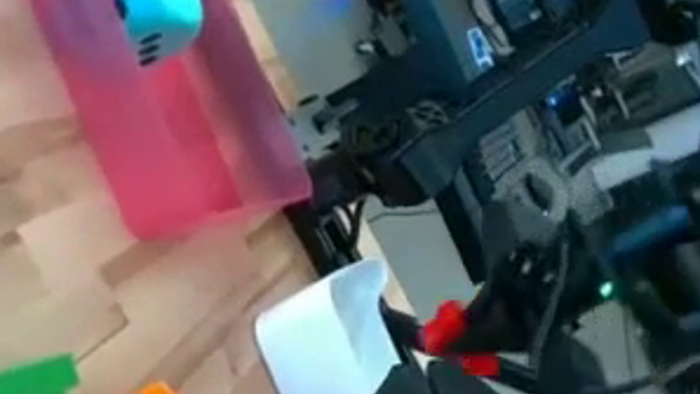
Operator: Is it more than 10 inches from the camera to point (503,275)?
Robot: Yes.
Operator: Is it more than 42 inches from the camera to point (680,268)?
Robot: No.
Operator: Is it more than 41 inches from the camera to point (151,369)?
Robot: No.
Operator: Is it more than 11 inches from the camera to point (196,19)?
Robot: Yes.
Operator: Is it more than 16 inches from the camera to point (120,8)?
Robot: Yes.
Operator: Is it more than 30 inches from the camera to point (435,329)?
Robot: No.
